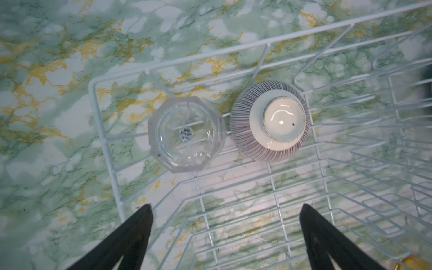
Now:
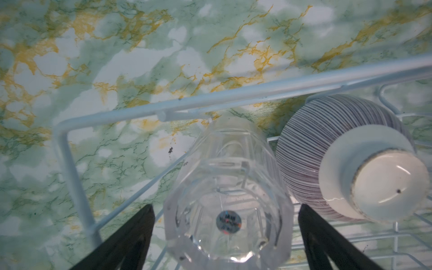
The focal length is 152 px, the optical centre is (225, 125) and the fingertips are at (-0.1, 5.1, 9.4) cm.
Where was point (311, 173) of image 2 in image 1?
[246, 124]
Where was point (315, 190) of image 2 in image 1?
[250, 135]
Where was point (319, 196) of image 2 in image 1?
[252, 137]
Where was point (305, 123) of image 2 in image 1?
[242, 96]
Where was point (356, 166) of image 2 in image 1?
[263, 108]
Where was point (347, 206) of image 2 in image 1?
[263, 135]
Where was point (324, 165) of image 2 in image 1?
[251, 116]
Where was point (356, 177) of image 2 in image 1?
[264, 114]
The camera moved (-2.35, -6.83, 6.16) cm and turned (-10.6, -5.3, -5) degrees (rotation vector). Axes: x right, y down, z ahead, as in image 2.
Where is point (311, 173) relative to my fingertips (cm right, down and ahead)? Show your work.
In image 1: (246, 124)
Lens distortion: small
Without the rotation = (246, 124) rotated by (10.6, 5.3, 5) degrees = (262, 98)
Shift in y = 98 − 173 = -75 px
Pixels from centre = 98 − 125 = -27 px
Depth = (focal length × move down − pixels from centre × move ahead) / shift = (152 × (-6.83) − (-27) × 6.16) / (-75) = (-1038.16 − (-166.32)) / (-75) = -871.84 / (-75) = 11.6 cm
Right of the camera ≈ 6.6 cm
Down from the camera ≈ 3.5 cm
Offset = (right, down, depth) − fingertips = (6.6, 3.5, 11.6) − (-0.1, 5.1, 9.4) = (6.7, -1.6, 2.2) cm
Would closing now pinch that exact spot? no
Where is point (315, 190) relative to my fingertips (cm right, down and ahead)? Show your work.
In image 1: (250, 135)
Lens distortion: small
Without the rotation = (250, 135) rotated by (10.6, 5.3, 5) degrees = (265, 110)
Shift in y = 110 − 190 = -80 px
Pixels from centre = 110 − 125 = -15 px
Depth = (focal length × move down − pixels from centre × move ahead) / shift = (152 × (-6.83) − (-15) × 6.16) / (-80) = (-1038.16 − (-92.4)) / (-80) = -945.76 / (-80) = 11.8 cm
Right of the camera ≈ 7.0 cm
Down from the camera ≈ 4.8 cm
Offset = (right, down, depth) − fingertips = (7.0, 4.8, 11.8) − (-0.1, 5.1, 9.4) = (7.1, -0.3, 2.4) cm
Would closing now pinch that exact spot? no
